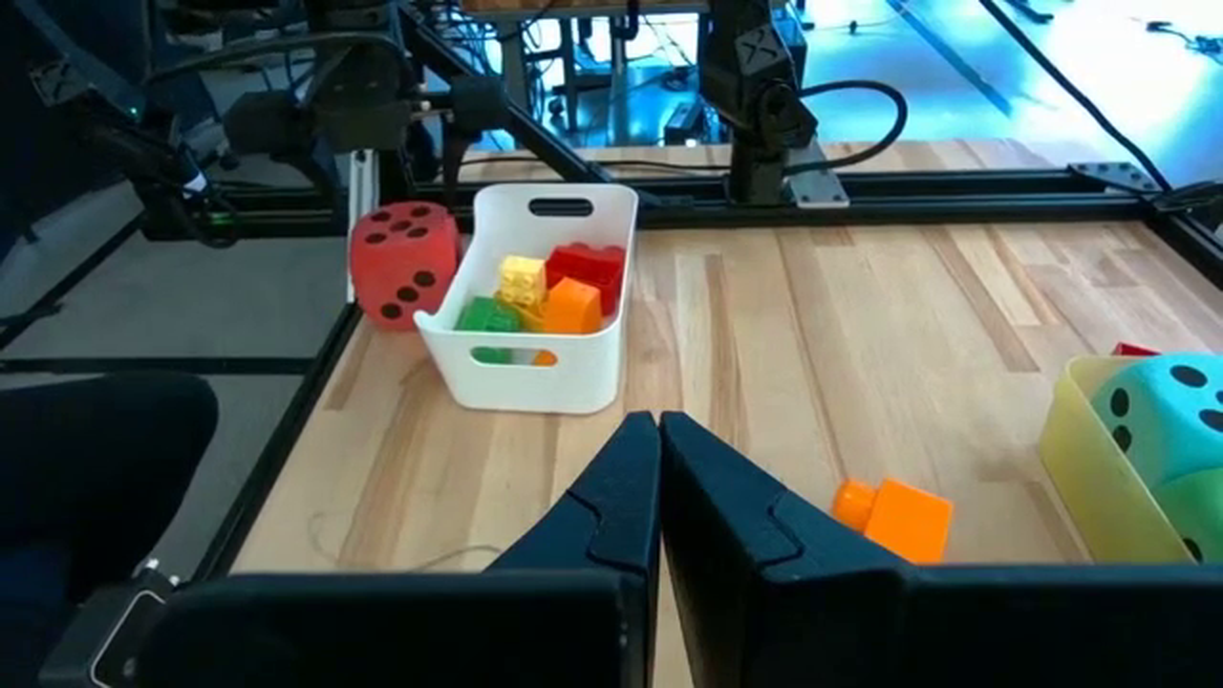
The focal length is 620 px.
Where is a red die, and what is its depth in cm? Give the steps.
Position in the image: (406, 237)
Edge pixels: (405, 203), (405, 329)
Size in the image = 329 - 203 = 126 px
True size ~ 10.4 cm
Depth = focal length * true size / size in the image = 620 * 10.4 / 126 = 51.2 cm
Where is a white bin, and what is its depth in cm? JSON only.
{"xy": [576, 385], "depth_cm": 41.8}
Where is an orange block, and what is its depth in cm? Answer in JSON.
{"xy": [899, 515], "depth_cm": 33.5}
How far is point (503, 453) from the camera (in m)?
0.42
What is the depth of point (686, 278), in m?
0.56
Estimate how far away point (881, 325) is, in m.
0.50
